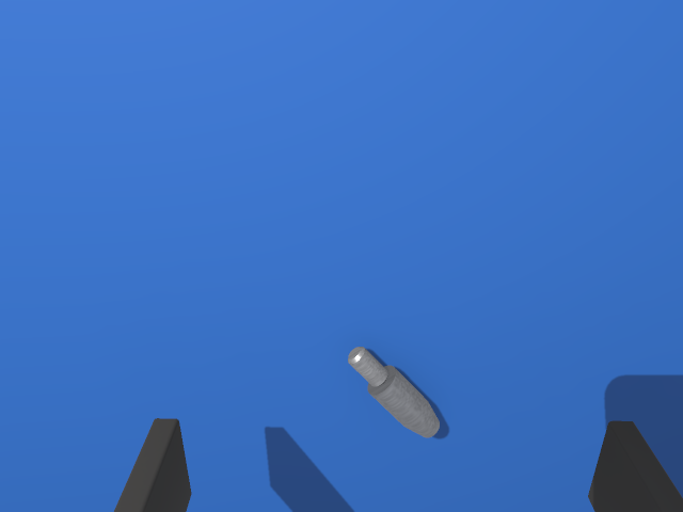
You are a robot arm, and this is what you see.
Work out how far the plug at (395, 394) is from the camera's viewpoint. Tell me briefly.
It's roughly 13.9 centimetres from the lens.
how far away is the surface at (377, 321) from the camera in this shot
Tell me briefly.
Depth: 14.0 centimetres.
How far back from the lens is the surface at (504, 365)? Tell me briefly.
It's about 14.5 centimetres away.
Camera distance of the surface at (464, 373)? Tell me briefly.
Roughly 14.7 centimetres.
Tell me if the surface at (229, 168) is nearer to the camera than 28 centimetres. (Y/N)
Y
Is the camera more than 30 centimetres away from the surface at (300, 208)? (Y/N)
N
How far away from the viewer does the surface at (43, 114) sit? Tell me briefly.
11.7 centimetres, roughly.
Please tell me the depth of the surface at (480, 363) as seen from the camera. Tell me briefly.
It's 14.5 centimetres away.
